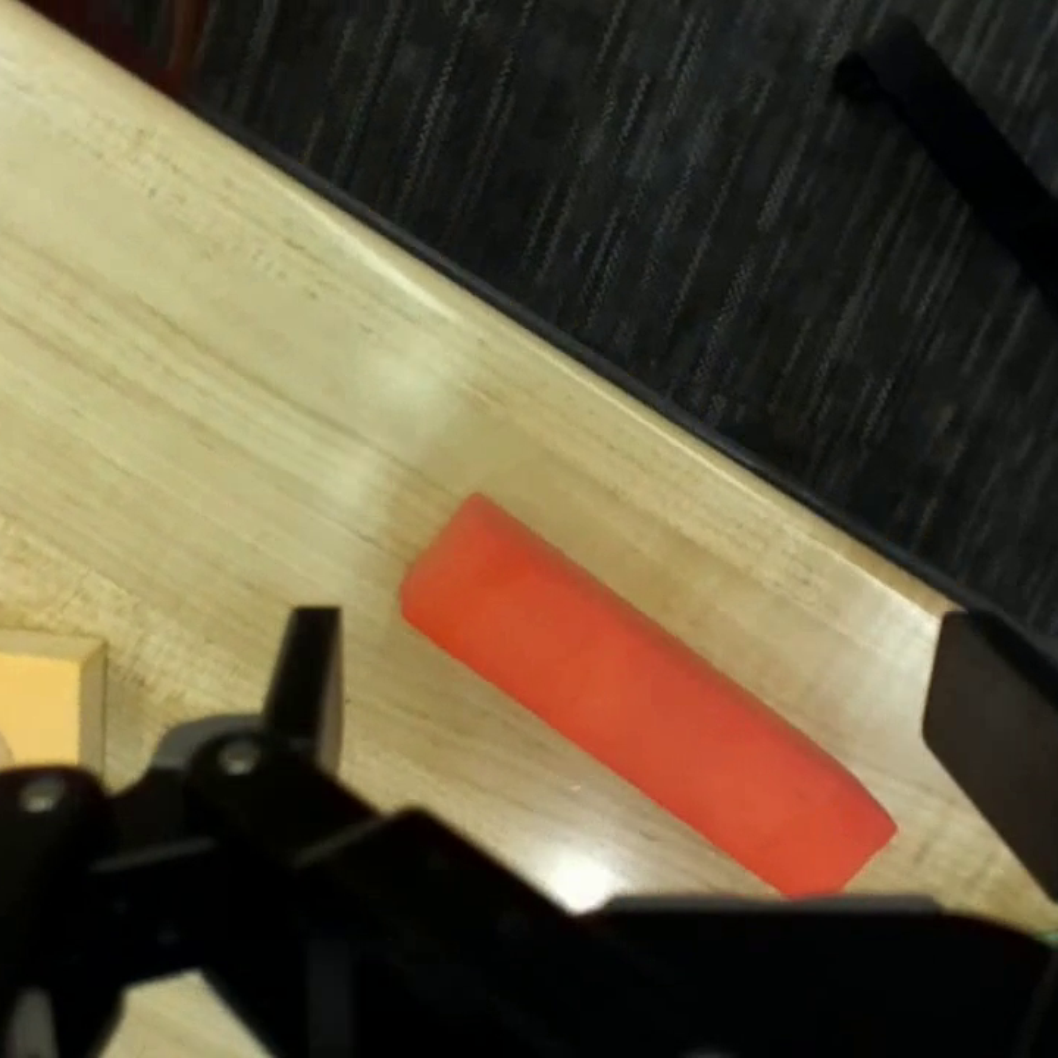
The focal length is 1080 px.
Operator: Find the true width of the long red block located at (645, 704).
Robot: I'd say 4 cm.
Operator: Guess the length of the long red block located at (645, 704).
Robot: 15 cm.
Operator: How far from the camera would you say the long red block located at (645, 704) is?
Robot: Somewhere near 30 cm.
